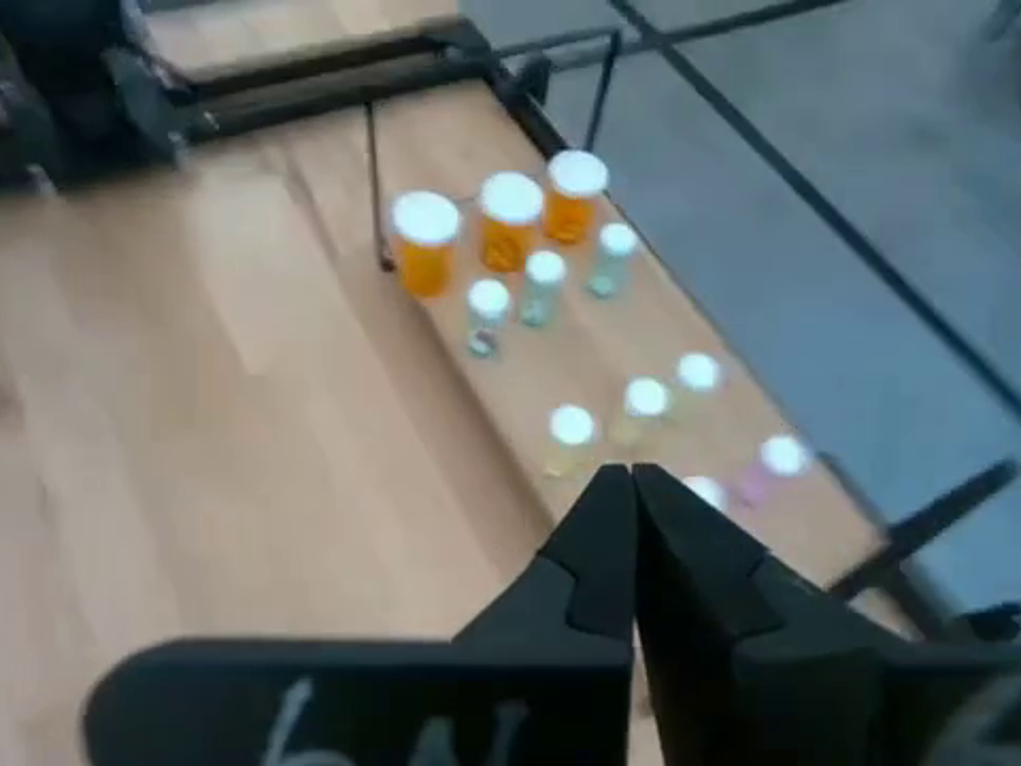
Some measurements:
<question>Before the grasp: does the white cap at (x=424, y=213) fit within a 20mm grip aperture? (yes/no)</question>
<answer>No</answer>
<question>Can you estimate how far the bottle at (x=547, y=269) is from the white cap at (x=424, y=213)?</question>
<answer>95mm</answer>
